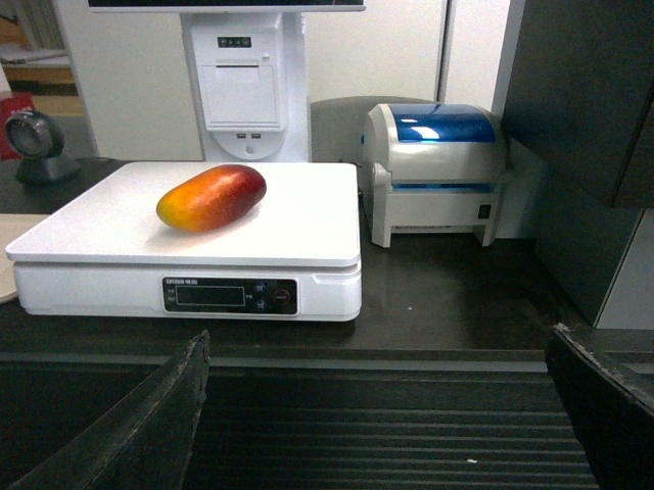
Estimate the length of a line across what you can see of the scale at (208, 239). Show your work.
Actual span ≈ 34.4 cm
Edges: (21, 236), (359, 242)
Span in the image = √((359 - 21)² + (242 - 236)²) = 338 px
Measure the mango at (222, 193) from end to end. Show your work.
Actual span ≈ 11.1 cm
Edges: (165, 223), (260, 175)
Span in the image = √((260 - 165)² + (223 - 175)²) = 106 px
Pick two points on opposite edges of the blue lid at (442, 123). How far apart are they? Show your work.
Actual span ≈ 12.0 cm
Edges: (395, 123), (489, 123)
Span in the image = 489 - 395 = 94 px
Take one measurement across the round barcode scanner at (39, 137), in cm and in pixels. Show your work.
Actual span ≈ 13.3 cm
Edges: (32, 111), (51, 183)
Span in the image = √((51 - 32)² + (183 - 111)²) = 74 px
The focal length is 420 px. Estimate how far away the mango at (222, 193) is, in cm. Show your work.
Depth = focal length · actual span / span in the image = 420 · 11.1 / 106 = 44.0 cm
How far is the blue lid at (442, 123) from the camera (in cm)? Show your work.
Depth = focal length · actual span / span in the image = 420 · 12.0 / 94 = 53.6 cm
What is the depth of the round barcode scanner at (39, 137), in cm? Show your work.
Depth = focal length · actual span / span in the image = 420 · 13.3 / 74 = 75.5 cm
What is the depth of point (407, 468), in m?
0.483
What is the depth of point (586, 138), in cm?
34.0
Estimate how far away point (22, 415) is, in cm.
44.7
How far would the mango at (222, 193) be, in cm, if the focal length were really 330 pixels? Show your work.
Depth = focal length · actual span / span in the image = 330 · 11.1 / 106 = 34.6 cm
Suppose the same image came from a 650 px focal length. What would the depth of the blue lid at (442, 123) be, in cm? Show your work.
Depth = focal length · actual span / span in the image = 650 · 12.0 / 94 = 83.0 cm
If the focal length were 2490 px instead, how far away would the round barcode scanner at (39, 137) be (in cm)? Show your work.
Depth = focal length · actual span / span in the image = 2490 · 13.3 / 74 = 447.5 cm
